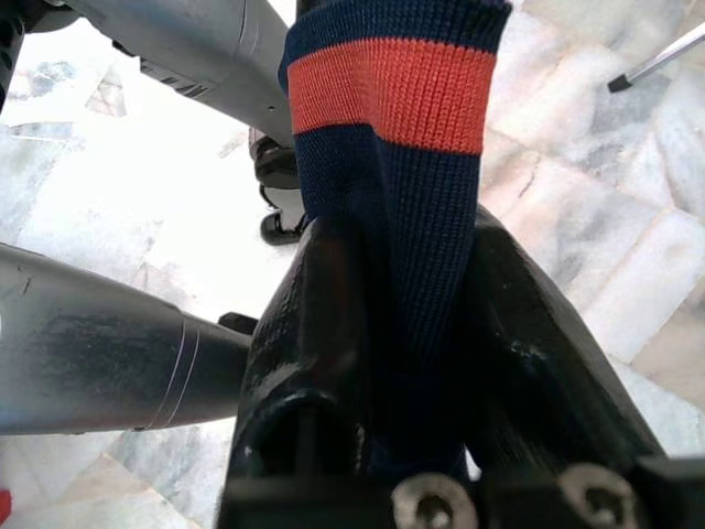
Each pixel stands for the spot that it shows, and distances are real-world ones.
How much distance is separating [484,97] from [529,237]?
833 millimetres

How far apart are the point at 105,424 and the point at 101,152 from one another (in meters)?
0.822

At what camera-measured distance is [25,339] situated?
0.733 feet

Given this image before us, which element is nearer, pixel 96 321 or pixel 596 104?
pixel 96 321

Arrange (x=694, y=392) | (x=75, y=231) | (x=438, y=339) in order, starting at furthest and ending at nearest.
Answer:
1. (x=75, y=231)
2. (x=694, y=392)
3. (x=438, y=339)

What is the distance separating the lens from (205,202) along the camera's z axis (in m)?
0.885

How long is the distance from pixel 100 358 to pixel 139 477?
681mm

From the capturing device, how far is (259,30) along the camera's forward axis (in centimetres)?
30.2

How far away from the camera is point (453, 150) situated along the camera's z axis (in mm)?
60

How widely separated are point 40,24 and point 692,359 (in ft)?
3.224

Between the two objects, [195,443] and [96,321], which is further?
[195,443]

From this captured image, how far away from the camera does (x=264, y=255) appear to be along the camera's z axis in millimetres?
850

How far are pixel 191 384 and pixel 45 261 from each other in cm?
11.7

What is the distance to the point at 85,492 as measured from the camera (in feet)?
2.644

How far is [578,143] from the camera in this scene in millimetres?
863

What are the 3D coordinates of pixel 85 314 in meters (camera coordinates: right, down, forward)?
(-0.151, 0.033, 0.249)

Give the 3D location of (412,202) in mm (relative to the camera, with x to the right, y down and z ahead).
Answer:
(8, -7, 60)

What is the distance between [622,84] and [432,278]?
1.011 meters

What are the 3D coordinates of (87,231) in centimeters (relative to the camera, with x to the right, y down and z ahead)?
(-53.6, -4.9, 89.3)

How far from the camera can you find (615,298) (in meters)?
0.801

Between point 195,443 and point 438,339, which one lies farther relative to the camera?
point 195,443

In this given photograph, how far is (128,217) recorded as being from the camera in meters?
0.893

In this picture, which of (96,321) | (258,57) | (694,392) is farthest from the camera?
(694,392)
